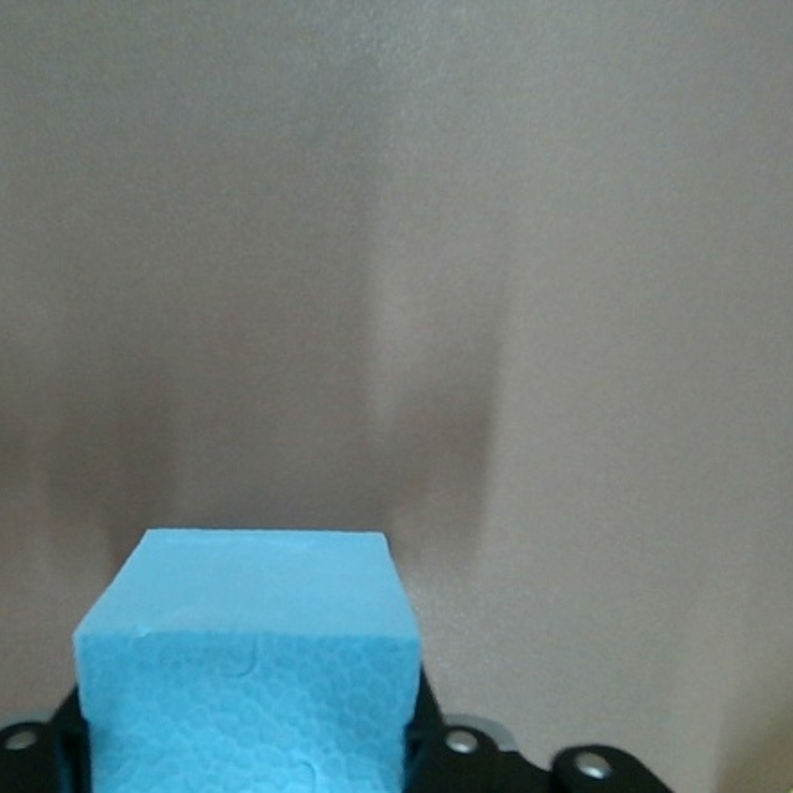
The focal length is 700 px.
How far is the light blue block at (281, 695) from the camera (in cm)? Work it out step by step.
Actual span: about 5.7 cm
Opposite edges: (81, 695), (415, 695)
Apparent span = 415 - 81 = 334 px
Depth = focal length * actual span / apparent span = 700 * 5.7 / 334 = 11.9 cm
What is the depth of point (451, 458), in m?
0.171
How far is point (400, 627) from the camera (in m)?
0.120
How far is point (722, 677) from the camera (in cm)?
18.2
